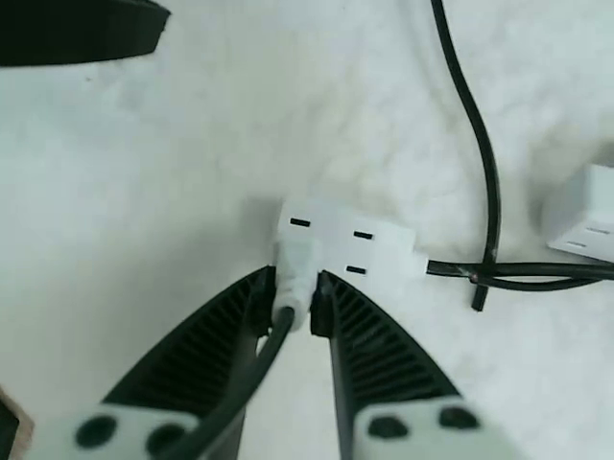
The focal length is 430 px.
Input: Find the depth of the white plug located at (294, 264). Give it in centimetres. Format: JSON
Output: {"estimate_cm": 14}
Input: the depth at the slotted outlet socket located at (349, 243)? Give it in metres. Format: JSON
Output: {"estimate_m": 0.15}
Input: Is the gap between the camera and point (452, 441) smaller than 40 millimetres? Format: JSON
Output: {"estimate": false}
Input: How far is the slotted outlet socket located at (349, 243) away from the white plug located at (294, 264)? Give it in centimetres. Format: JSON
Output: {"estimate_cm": 3}
